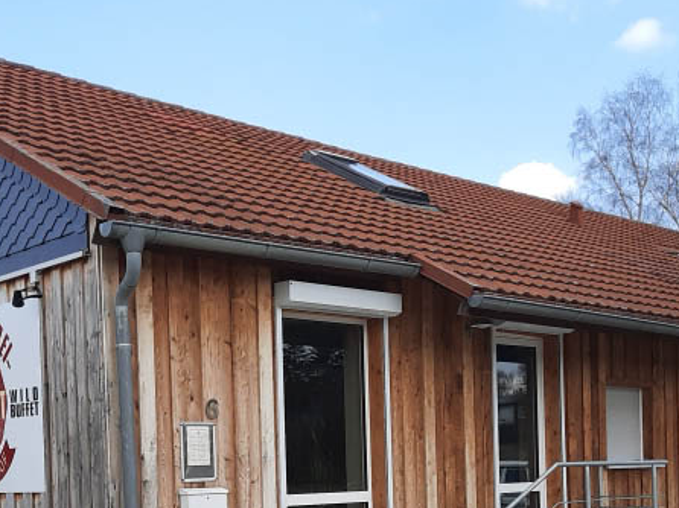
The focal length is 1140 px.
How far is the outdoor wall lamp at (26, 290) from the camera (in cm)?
906.6
